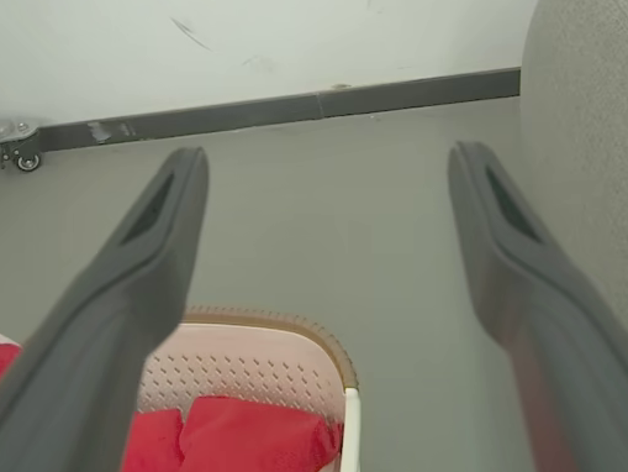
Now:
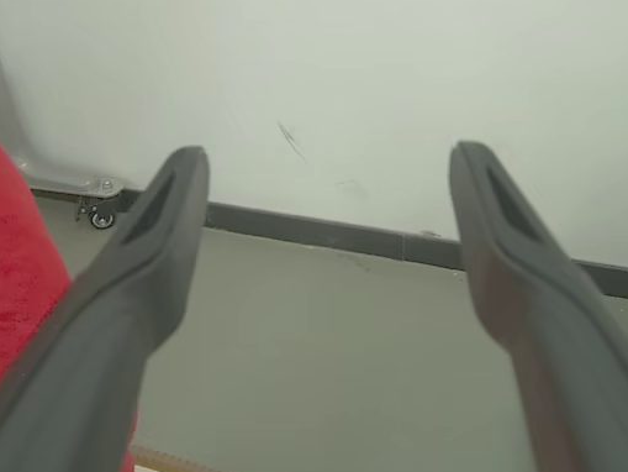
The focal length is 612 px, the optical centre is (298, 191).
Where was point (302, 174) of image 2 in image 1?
[208, 63]
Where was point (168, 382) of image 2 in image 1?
hidden
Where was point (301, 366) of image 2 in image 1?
[253, 233]
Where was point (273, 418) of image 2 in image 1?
[238, 282]
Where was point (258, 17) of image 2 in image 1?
out of view
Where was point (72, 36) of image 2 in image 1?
out of view
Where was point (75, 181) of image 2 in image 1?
out of view
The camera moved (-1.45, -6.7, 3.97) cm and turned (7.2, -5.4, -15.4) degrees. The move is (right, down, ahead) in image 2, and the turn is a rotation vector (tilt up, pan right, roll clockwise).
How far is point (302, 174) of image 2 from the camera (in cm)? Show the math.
In image 1: (208, 63)
Lens distortion: small
With the camera's turn undone = (208, 63) rotated by (-7.2, 5.4, 15.4) degrees = (293, 130)
Shift in y = 130 - 174 = -44 px
Pixels from centre = 130 - 191 = -61 px
Depth = (focal length × move down - pixels from centre × move ahead) / shift = (612 × (-6.7) - (-61) × 3.97) / (-44) = (-4100.4 - (-242.17)) / (-44) = -3858.23 / (-44) = 87.7 cm
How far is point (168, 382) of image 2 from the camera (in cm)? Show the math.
In image 1: hidden, so can't triangulate
Depth ≈ 73.1 cm
